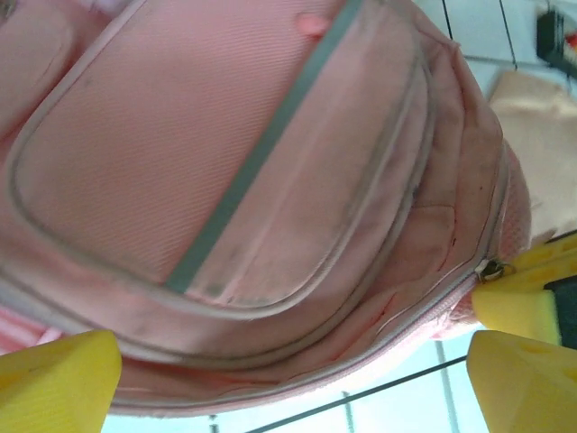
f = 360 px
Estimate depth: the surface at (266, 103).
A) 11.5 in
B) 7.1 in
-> B
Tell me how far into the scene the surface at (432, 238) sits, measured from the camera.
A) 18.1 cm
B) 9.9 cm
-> A
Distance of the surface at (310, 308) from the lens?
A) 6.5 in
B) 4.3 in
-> A
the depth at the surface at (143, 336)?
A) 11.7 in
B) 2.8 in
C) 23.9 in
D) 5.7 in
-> D
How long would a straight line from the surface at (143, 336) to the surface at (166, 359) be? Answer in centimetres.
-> 1.4 cm.
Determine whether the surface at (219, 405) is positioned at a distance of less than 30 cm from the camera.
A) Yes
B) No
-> A
